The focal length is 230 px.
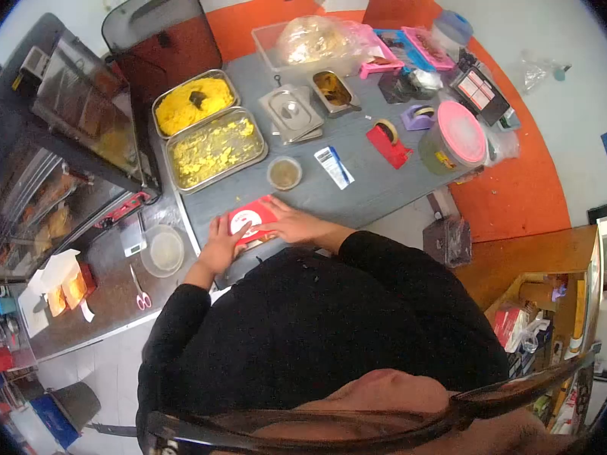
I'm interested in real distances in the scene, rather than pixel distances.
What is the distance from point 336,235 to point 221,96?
0.582m

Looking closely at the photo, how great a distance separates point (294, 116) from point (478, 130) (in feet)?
2.069

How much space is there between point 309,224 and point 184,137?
49.6cm

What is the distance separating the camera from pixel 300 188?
0.685m

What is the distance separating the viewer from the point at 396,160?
0.731m

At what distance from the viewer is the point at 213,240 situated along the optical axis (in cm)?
54.7

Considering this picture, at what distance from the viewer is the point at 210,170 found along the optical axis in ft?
2.193

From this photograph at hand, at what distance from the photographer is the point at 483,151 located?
58.9 centimetres

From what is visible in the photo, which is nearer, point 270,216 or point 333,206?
point 270,216

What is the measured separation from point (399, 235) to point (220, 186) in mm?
1248

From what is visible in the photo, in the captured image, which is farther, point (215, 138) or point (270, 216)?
point (215, 138)

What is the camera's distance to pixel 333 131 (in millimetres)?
736

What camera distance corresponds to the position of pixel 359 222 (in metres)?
0.718

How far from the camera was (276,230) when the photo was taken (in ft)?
1.899

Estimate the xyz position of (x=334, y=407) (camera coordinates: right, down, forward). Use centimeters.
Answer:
(1.4, 8.0, 8.0)

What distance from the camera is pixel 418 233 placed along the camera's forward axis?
1.555m

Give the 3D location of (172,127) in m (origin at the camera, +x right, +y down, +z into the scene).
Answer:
(-0.431, -0.327, 0.630)

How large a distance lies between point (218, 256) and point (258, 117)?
1.437ft

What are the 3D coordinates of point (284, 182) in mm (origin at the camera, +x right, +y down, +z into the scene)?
(-52, -119, 614)

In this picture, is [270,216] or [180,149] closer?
[270,216]

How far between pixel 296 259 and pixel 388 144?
503 millimetres
